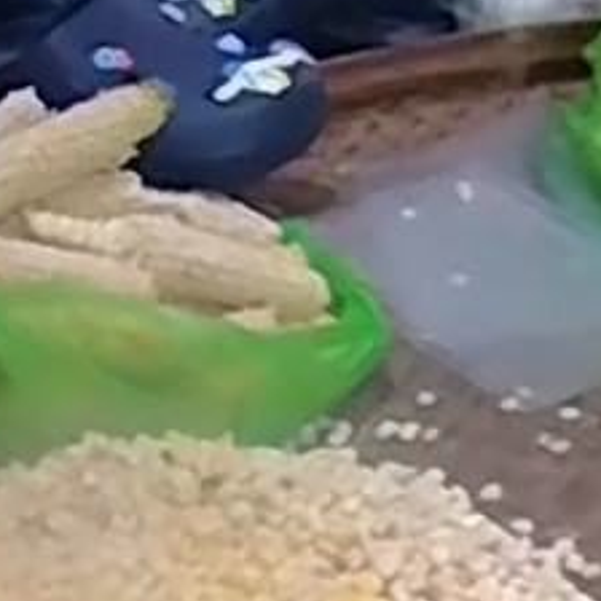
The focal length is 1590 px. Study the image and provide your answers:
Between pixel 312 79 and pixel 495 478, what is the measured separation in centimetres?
33.7

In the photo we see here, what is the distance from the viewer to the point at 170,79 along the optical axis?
0.993m

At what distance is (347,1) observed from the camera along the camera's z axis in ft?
4.251

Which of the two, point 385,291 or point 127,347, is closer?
point 127,347

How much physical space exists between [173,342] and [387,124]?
409mm

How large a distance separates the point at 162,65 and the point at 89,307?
26.7 centimetres

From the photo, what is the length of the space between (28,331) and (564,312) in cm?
36.4

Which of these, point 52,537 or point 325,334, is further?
point 325,334

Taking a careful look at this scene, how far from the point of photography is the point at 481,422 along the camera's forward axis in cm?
85.1

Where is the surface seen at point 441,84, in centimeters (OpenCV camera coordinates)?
(10.1, -15.6, 117.7)

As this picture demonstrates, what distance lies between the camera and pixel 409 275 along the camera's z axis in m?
0.990

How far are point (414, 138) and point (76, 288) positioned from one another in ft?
1.491

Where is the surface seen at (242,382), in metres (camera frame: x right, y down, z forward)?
(-0.030, 0.043, 0.827)

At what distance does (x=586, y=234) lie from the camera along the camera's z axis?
3.375 feet

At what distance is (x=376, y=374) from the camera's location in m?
0.897

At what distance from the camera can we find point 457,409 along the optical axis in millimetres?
871

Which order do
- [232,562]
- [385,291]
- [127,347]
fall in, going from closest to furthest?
[232,562], [127,347], [385,291]

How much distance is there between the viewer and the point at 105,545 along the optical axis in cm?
69.6

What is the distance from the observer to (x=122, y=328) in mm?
789

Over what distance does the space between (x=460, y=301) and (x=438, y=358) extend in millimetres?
65

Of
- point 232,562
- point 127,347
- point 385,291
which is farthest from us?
point 385,291

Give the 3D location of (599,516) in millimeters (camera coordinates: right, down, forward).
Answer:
(135, 98, 732)
